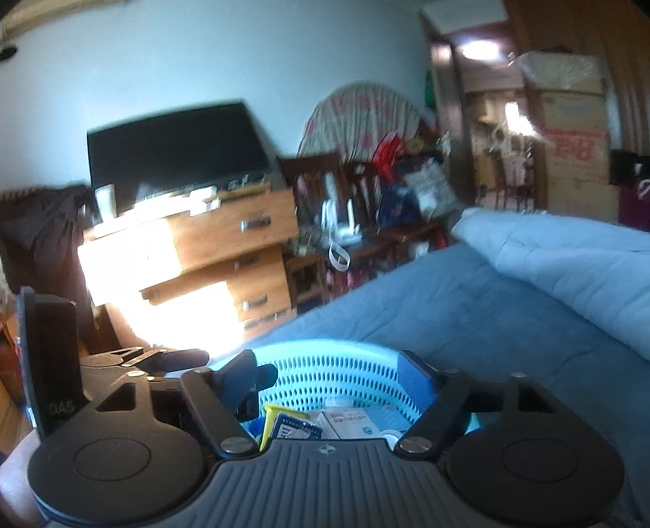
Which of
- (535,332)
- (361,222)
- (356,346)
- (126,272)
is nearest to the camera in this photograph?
(356,346)

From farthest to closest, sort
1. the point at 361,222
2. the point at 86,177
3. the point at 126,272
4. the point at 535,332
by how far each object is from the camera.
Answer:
the point at 361,222, the point at 86,177, the point at 126,272, the point at 535,332

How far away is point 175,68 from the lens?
129.4cm

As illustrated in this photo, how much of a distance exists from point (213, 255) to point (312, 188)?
955 mm

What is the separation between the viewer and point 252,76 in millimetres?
1550

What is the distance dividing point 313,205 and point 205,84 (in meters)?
0.97

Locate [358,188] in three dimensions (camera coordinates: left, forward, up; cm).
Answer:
(-22.2, 202.6, 51.1)

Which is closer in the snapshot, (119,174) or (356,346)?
(356,346)

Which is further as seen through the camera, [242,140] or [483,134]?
[483,134]

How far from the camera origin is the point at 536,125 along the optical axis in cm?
138.7

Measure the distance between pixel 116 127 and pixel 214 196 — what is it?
28.89 inches

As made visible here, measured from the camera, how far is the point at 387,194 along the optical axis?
79.20 inches

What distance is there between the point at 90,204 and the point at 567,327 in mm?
1733

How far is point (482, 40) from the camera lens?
6.313ft

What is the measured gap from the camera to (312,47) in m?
1.71

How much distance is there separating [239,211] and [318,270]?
0.67m

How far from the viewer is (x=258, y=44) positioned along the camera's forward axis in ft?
4.96

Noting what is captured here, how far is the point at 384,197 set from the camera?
203.5 centimetres

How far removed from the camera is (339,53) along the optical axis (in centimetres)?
182.1

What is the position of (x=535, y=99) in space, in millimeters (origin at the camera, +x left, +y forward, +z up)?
(-1225, 1300, 994)

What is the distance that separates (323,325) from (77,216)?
110.1 centimetres

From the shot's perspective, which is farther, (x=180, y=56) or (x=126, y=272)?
(x=180, y=56)

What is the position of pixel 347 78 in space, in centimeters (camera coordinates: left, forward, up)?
(-15.8, 189.2, 131.6)
